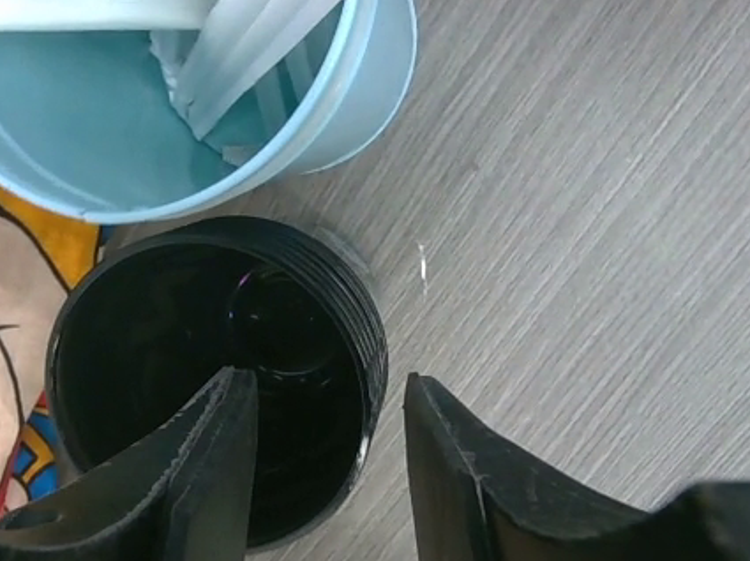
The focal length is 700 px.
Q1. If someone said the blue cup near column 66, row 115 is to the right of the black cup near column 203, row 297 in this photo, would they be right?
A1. No

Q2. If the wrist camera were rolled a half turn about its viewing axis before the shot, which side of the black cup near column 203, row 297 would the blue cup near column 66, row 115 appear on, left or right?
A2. Right

